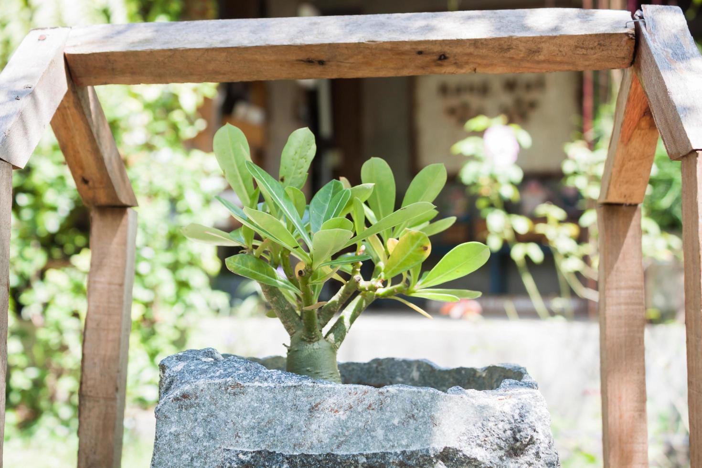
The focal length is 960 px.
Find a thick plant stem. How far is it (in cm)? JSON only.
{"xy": [306, 313], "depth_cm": 96.5}
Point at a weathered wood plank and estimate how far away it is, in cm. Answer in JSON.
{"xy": [352, 46], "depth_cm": 95.7}
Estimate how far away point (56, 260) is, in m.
2.279
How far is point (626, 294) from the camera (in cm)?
104.9
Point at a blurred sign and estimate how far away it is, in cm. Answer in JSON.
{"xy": [492, 100], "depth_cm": 371.9}
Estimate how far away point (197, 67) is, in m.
0.984
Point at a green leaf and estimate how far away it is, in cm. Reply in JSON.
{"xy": [394, 219], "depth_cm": 91.5}
